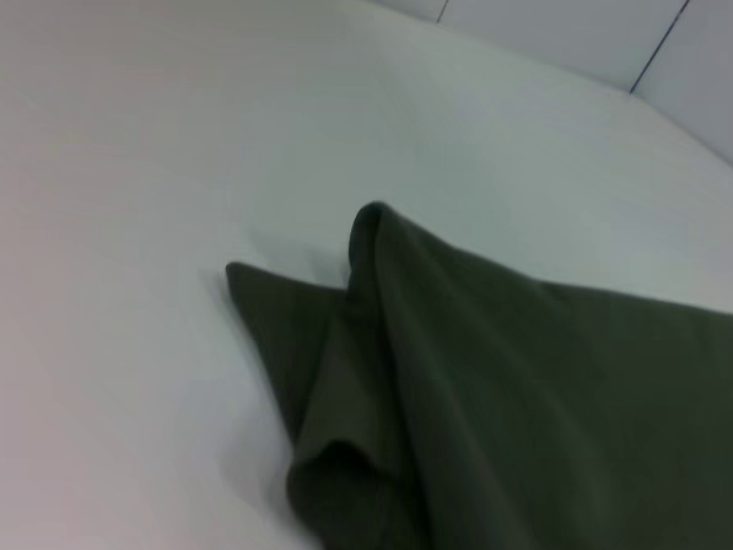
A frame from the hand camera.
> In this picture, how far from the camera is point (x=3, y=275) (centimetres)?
27.1
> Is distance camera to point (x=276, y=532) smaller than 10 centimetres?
Nope
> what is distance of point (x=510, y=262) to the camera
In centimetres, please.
46.4
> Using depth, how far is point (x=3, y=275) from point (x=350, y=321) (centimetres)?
13.7
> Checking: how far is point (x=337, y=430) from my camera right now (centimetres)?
25.3
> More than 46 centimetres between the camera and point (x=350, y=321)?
Nope
